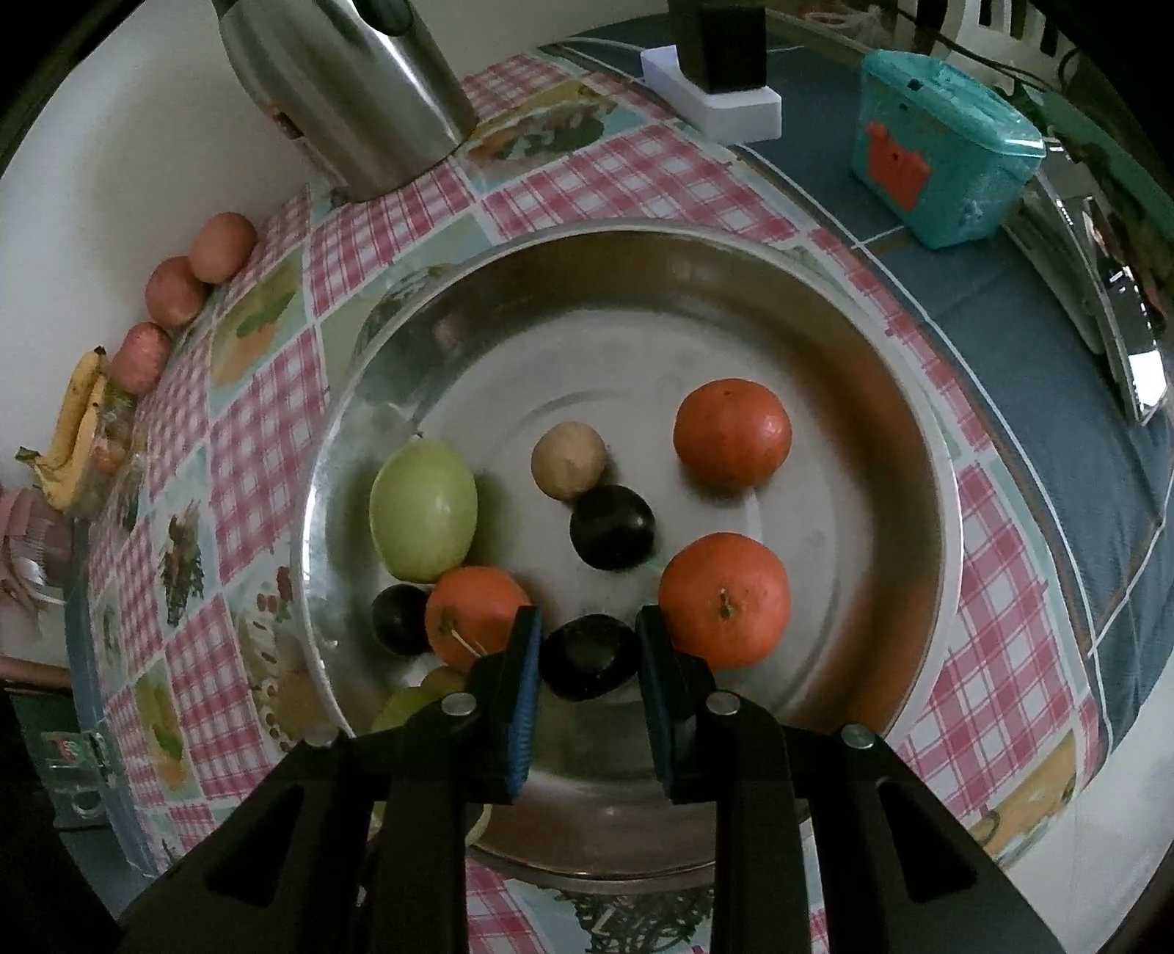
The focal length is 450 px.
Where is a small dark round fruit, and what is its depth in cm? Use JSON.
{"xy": [613, 525], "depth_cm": 13.6}
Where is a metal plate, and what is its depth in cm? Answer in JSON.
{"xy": [596, 326], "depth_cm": 17.1}
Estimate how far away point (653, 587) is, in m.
0.150
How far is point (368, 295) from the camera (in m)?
0.219
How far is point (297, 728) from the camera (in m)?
0.175
